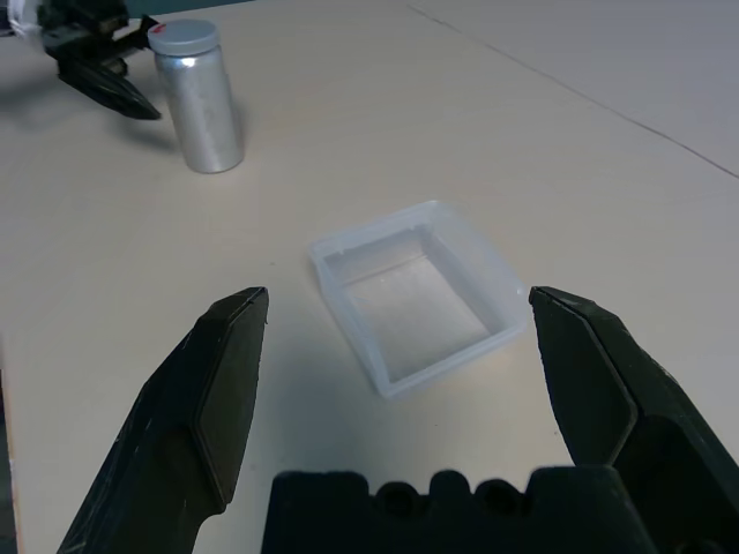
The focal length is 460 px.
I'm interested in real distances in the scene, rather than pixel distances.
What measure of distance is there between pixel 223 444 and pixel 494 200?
33.9 cm

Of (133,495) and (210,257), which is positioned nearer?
(133,495)

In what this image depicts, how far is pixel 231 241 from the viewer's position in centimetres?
34.6

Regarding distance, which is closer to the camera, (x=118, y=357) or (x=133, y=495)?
(x=133, y=495)

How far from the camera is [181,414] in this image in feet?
0.250

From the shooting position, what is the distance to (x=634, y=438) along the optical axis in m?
0.076

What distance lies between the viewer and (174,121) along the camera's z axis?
0.381 m

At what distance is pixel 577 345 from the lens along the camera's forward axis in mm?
97

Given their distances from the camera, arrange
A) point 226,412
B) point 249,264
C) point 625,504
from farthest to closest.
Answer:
point 249,264
point 226,412
point 625,504

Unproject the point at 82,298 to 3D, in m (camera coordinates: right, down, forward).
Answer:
(-0.189, 0.015, 0.307)

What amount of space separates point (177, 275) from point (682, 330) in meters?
0.343

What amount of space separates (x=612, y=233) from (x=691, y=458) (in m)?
0.328

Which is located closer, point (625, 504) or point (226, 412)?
point (625, 504)

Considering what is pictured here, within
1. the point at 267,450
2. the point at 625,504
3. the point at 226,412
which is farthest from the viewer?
the point at 267,450

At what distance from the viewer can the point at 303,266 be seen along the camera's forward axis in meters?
0.330

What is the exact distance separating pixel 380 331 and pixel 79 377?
18.0 centimetres

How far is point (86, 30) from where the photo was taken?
0.359 meters

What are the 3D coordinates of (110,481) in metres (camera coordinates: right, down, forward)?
(-0.037, 0.030, 0.066)

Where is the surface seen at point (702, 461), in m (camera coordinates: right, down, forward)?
(0.050, 0.027, 0.066)

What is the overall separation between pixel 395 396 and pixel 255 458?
82mm

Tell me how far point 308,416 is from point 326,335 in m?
0.055

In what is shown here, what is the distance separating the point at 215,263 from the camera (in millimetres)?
330

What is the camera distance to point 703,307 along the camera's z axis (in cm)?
30.6
